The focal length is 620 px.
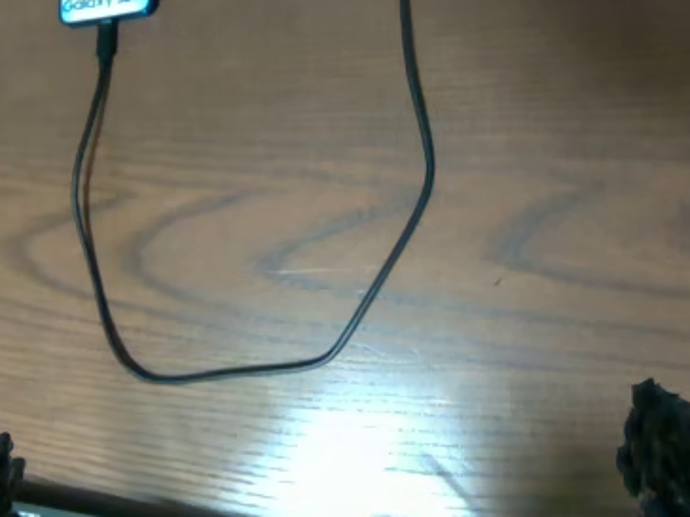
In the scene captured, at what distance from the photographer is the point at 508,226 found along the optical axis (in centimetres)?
34.6

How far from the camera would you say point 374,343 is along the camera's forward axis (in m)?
0.36

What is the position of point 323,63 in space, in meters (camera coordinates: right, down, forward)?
(-0.014, -0.119, 0.371)

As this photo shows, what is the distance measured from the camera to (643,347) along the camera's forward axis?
331 millimetres

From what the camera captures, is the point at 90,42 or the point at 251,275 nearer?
the point at 251,275

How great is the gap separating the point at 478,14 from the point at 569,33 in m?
0.05

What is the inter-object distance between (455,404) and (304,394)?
0.288 ft

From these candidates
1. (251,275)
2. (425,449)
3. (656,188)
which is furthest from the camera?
(251,275)

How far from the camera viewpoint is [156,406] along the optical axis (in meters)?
0.39

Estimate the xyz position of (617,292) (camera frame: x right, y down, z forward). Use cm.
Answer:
(14.1, 1.7, 33.4)

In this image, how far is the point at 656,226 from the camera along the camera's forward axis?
1.085 feet

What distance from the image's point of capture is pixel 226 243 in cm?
38.3

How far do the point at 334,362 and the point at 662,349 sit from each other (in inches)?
6.80

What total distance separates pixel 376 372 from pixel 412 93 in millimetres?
163

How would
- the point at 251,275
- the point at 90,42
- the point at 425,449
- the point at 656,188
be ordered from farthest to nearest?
the point at 90,42 → the point at 251,275 → the point at 425,449 → the point at 656,188

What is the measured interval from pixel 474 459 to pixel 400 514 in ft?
0.17

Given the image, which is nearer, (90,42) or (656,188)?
(656,188)

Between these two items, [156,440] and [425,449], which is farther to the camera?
[156,440]

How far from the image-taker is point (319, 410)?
36.8 centimetres

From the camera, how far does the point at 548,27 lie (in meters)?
0.34

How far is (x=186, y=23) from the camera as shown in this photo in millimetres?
391

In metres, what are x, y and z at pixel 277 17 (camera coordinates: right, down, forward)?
(-0.043, -0.151, 0.377)

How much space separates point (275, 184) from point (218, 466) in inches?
7.05
